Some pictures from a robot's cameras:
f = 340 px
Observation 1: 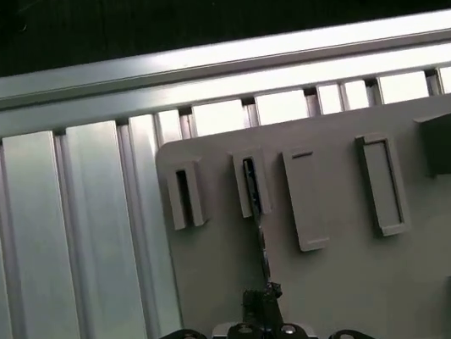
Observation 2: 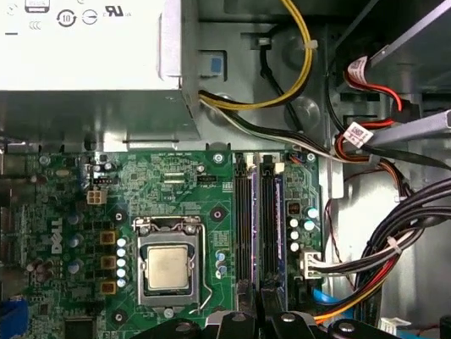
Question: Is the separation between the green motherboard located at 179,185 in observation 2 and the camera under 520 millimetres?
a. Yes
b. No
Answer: a. Yes

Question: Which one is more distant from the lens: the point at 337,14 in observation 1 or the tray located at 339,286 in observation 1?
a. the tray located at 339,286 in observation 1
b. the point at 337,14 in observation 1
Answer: b. the point at 337,14 in observation 1

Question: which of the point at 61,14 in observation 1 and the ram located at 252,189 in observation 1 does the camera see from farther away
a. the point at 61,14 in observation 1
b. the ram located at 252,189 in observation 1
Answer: a. the point at 61,14 in observation 1

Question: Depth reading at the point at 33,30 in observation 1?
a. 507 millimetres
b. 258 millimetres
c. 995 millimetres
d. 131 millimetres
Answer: c. 995 millimetres

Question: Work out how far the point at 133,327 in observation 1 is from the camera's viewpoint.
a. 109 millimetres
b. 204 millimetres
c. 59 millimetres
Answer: b. 204 millimetres

